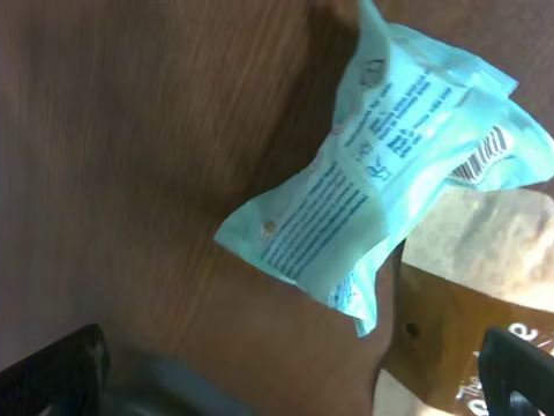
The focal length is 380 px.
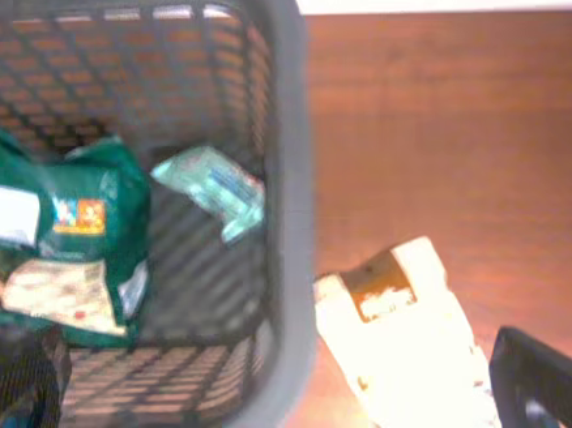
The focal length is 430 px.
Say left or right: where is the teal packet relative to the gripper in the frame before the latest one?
Right.
